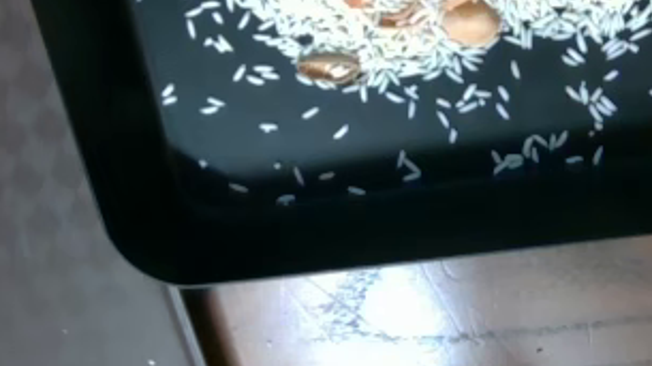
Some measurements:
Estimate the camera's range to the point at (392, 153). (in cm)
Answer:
Approximately 24.2 centimeters.
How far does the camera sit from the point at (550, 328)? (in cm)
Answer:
Approximately 25.9 centimeters.
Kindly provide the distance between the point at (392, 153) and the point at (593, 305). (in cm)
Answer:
Approximately 9.6 centimeters.
